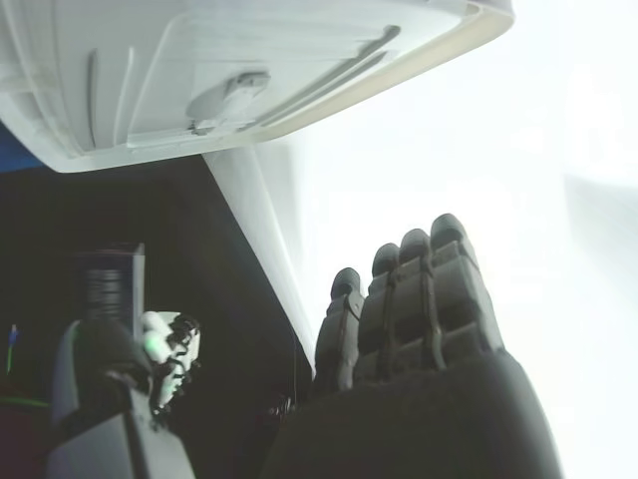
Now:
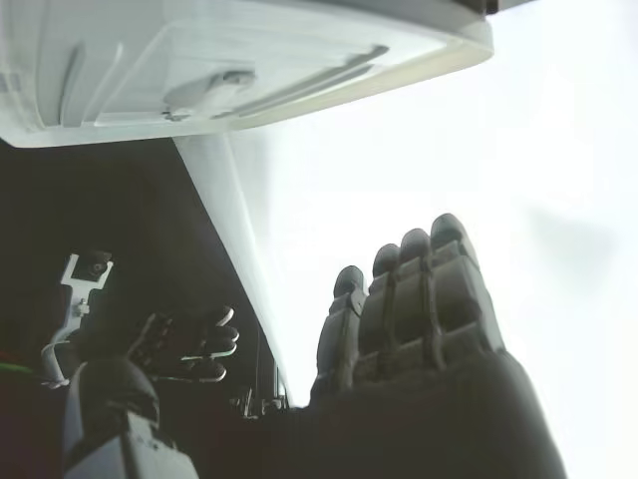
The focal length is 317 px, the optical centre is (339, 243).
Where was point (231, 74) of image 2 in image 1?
[245, 76]
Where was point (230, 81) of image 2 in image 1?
[245, 83]
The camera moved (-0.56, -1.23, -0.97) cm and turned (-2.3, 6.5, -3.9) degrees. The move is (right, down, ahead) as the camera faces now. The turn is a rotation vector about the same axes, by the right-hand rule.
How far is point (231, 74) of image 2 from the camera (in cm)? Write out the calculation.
Match in image 1: (245, 76)
Lens distortion: small
With the camera's turn undone = (245, 76) rotated by (2.3, -6.5, 3.9) degrees = (215, 44)
Disparity in y = 44 - 74 = -30 px
Pixels from centre = 44 - 243 = -199 px
Depth = (focal length * move down - pixels from centre * move ahead) / disparity = (317 * (-1.23) - (-199) * (-0.97)) / (-30) = (-389.91 - 193.03) / (-30) = -582.94 / (-30) = 19.4 cm
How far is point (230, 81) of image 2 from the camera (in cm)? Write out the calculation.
Match in image 1: (245, 83)
Lens distortion: small
With the camera's turn undone = (245, 83) rotated by (2.3, -6.5, 3.9) degrees = (214, 52)
Disparity in y = 52 - 81 = -29 px
Pixels from centre = 52 - 243 = -191 px
Depth = (focal length * move down - pixels from centre * move ahead) / disparity = (317 * (-1.23) - (-191) * (-0.97)) / (-29) = (-389.91 - 185.27) / (-29) = -575.18 / (-29) = 19.8 cm
